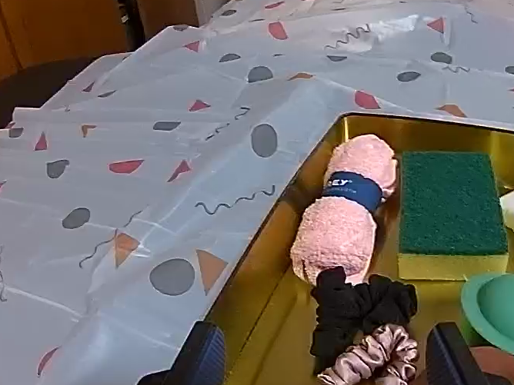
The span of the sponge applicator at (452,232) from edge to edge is 2.6 in.
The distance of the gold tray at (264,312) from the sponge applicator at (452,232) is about 5.0 in.
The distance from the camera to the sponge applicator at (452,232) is 11.3 in.
